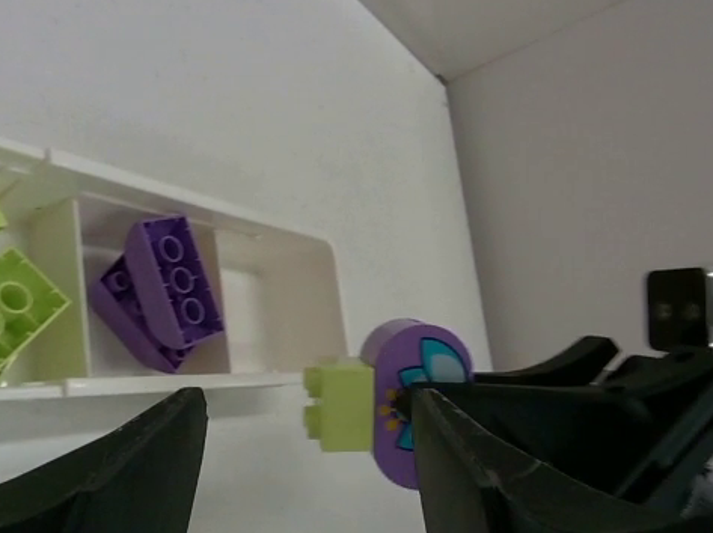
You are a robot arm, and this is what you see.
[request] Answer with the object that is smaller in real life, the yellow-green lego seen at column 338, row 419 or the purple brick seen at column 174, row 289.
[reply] The yellow-green lego.
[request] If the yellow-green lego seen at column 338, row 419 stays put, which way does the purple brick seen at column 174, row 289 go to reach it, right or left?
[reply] Right.
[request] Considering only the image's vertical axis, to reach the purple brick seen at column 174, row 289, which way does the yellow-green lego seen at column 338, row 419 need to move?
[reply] Up.
